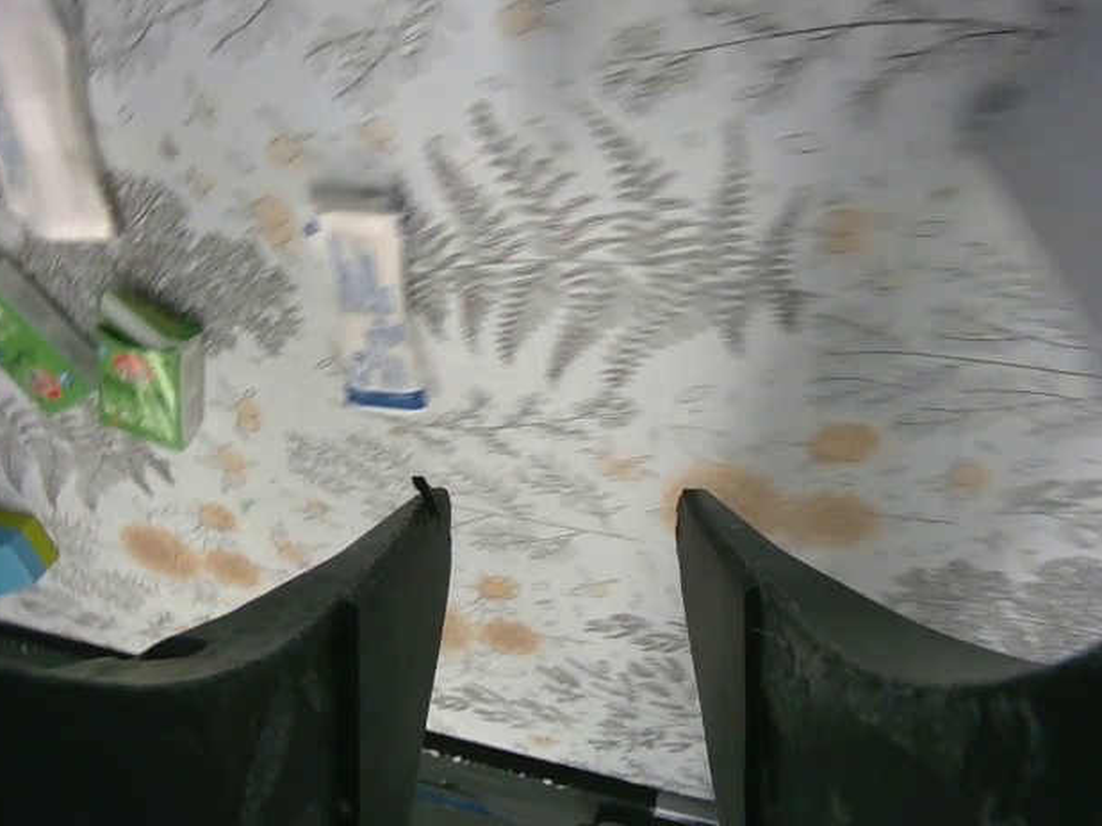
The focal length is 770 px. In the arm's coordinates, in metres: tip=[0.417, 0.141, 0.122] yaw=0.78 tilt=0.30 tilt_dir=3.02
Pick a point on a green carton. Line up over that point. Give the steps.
Green carton: pixel (147, 339)
Where the gripper would land: (636, 246)
Gap right in the picture ≈ -0.176 m
Gap up in the picture ≈ -0.043 m
Picture right, in the arm's axes = (cos(yaw), sin(yaw)) = (cos(0.78), sin(0.78)) = (0.711, 0.703)
Picture up, in the arm's axes = (-sin(yaw), cos(yaw)) = (-0.703, 0.711)
Move = gap right * picture right + gap up * picture up = -0.176 * (0.711, 0.703) + (-0.043) * (-0.703, 0.711) = (-0.095, -0.154) m
New position = tip + move = (0.417, 0.141) + (-0.095, -0.154) = (0.322, -0.013) m
Length of the move = sqrt((-0.095)^2 + (-0.154)^2) = 0.181 m
Lined up to begin with (within 0.02 m)? 0.181 >= 0.02, so no
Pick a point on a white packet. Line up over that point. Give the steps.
White packet: pixel (16, 40)
Where the gripper would land: (636, 246)
Gap right in the picture ≈ -0.181 m
Gap up in the picture ≈ 0.058 m
Picture right, in the arm's axes = (cos(yaw), sin(yaw)) = (cos(0.78), sin(0.78)) = (0.711, 0.703)
Picture up, in the arm's axes = (-sin(yaw), cos(yaw)) = (-0.703, 0.711)
Move = gap right * picture right + gap up * picture up = -0.181 * (0.711, 0.703) + 0.058 * (-0.703, 0.711) = (-0.169, -0.086) m
New position = tip + move = (0.417, 0.141) + (-0.169, -0.086) = (0.248, 0.055) m
Length of the move = sqrt((-0.169)^2 + (-0.086)^2) = 0.190 m
Lined up to begin with (within 0.02 m)? 0.190 >= 0.02, so no
